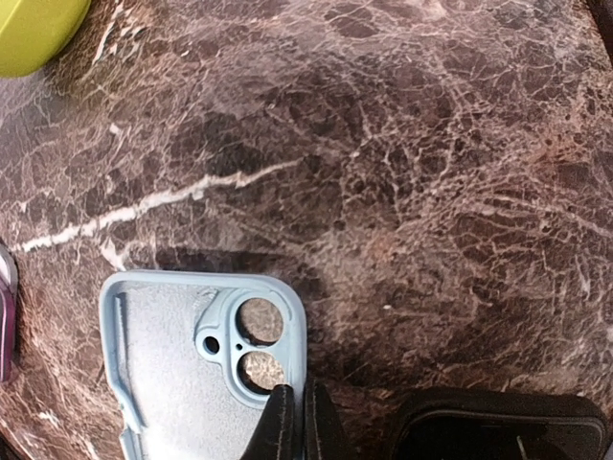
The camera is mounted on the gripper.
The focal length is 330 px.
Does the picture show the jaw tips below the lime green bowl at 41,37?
Yes.

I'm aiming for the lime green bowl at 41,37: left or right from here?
Left.

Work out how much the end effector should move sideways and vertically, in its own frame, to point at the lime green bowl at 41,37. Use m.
0.138 m left, 0.130 m up.

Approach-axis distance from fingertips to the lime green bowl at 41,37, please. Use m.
About 0.087 m.

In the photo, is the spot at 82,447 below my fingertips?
Yes.

